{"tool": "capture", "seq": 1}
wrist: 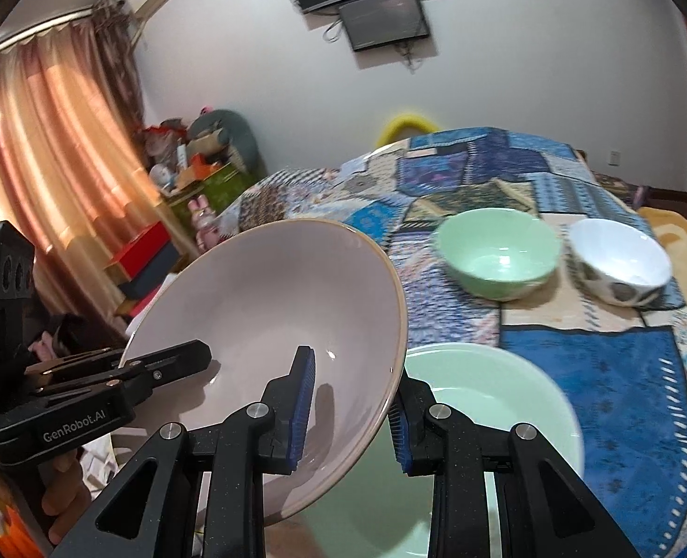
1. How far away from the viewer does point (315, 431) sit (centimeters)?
11.4cm
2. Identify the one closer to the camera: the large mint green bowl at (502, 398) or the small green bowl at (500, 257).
the large mint green bowl
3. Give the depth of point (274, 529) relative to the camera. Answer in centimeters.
15.6cm
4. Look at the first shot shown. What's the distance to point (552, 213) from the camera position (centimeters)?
38.5cm
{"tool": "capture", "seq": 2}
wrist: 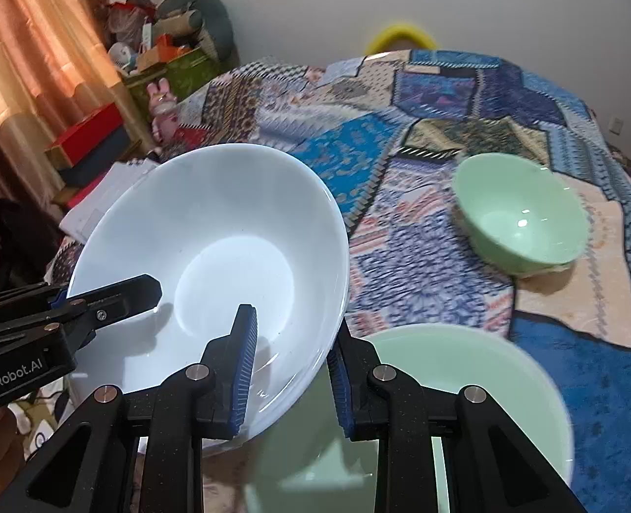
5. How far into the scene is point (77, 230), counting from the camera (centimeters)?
56.4cm
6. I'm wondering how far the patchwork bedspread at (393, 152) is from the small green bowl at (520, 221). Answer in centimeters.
19.0cm
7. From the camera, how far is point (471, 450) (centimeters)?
5.2cm
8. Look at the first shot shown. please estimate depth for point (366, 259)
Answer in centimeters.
12.7cm
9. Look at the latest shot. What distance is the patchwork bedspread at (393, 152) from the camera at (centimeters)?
37.6cm
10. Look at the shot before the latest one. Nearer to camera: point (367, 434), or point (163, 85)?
point (367, 434)
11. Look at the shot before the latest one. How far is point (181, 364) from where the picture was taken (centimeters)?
13.7cm
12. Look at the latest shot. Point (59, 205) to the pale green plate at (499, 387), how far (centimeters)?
119.6cm
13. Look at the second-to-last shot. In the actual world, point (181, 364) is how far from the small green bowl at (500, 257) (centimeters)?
34.3cm
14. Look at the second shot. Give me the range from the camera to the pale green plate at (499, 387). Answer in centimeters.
15.1cm
